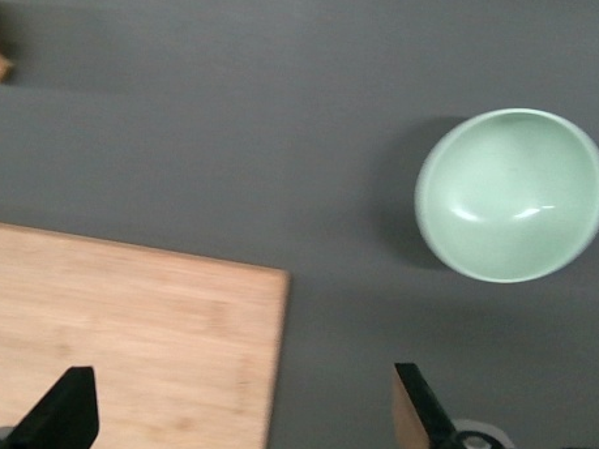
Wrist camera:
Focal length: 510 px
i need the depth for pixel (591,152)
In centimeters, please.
37.4 cm

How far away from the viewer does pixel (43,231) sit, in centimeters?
47.8 cm

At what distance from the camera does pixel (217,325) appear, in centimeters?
47.8 cm

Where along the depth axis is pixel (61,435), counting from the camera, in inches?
5.0 in

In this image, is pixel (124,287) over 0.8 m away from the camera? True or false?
false

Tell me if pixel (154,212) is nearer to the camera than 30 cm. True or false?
false

